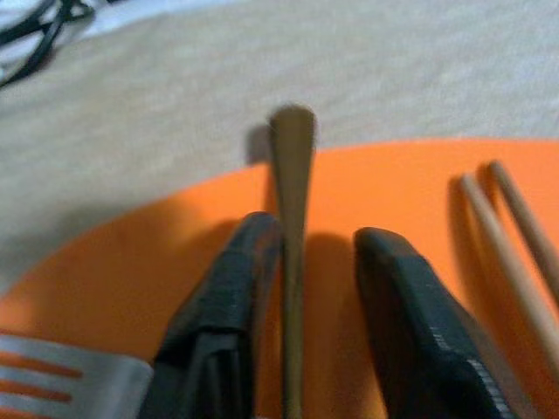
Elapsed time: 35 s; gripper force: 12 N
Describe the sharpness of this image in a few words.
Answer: Soft and somewhat blurry
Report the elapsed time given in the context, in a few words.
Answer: 35 s
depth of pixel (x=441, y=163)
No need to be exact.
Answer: Roughly 13 centimeters from the viewpoint.
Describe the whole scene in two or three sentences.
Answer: Two black gripper fingers reach over an orange, round-edged surface like a plate, on either side of a slim brown handle. Part of a grey fork is at the lower left, and two thin tan sticks lie on the right. Some dark cables are visible in the top left corner.
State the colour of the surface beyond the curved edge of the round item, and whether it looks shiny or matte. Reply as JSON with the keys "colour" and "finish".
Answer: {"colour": "beige-grey", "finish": "matte"}
